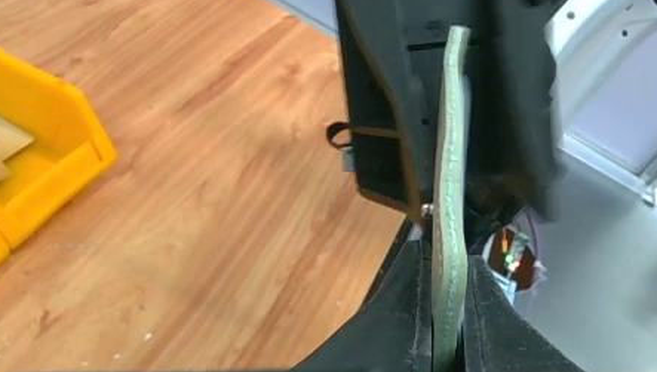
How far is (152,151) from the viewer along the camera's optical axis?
651 mm

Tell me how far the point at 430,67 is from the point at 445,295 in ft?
0.339

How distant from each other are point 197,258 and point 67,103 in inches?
6.46

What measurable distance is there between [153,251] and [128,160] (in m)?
0.101

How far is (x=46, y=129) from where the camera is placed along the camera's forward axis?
592 millimetres

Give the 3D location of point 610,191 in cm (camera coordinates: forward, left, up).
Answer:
(85.3, -39.8, -0.9)

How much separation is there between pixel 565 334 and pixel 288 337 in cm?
30.2

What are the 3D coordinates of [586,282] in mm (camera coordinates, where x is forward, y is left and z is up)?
(716, -303, -115)

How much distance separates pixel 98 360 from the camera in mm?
510

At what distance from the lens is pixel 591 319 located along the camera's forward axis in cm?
68.0

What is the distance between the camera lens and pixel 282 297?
23.17 inches

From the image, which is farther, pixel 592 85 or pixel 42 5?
pixel 42 5

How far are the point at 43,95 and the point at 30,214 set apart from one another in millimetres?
102

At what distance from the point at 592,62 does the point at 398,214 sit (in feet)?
0.907

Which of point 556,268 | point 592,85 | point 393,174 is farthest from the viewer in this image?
point 556,268

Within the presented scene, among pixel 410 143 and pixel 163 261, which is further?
pixel 163 261

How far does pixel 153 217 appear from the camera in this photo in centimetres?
60.5

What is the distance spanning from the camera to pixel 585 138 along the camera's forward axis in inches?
35.29

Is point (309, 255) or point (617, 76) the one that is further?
point (617, 76)

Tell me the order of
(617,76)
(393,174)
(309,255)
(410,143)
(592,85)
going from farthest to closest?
(617,76) → (309,255) → (592,85) → (393,174) → (410,143)

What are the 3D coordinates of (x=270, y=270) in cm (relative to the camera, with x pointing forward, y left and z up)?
(60.4, 4.9, -7.7)

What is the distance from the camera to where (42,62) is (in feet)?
2.236

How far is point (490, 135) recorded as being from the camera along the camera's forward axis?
191mm
